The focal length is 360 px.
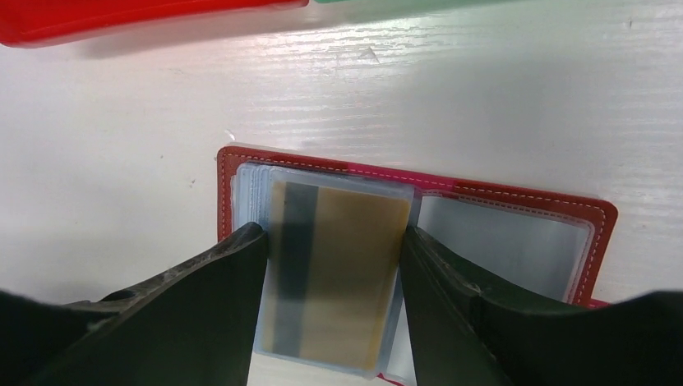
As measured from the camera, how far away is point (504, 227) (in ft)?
0.474

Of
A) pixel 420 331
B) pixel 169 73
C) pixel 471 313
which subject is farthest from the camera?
pixel 169 73

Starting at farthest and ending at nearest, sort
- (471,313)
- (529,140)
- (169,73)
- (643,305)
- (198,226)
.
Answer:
(198,226), (169,73), (529,140), (471,313), (643,305)

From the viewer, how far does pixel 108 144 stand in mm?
173

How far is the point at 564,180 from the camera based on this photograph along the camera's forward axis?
13.5 centimetres

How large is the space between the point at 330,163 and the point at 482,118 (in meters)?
0.063

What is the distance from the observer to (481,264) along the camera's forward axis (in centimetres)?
14.9

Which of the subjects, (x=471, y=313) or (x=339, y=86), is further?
(x=339, y=86)

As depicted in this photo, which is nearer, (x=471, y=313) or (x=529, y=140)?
(x=471, y=313)

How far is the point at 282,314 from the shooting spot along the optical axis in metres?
0.161

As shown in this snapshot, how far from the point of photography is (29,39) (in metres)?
0.127

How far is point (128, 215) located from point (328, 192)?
114 millimetres

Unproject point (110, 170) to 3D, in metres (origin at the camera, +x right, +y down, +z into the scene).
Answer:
(-0.117, -0.012, 0.178)

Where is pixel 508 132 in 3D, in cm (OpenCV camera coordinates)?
(6.4, -2.3, 13.5)

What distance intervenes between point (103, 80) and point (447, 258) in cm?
17.1

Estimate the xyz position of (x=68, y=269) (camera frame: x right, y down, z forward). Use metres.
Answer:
(-0.160, 0.045, 0.204)

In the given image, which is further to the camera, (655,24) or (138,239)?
(138,239)

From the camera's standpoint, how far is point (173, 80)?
15.6 cm

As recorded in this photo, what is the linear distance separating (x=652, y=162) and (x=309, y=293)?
0.141 m

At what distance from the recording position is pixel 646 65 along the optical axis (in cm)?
12.0

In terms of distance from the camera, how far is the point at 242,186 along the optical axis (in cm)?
15.6

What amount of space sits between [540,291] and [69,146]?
0.769ft

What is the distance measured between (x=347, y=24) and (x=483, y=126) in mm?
65
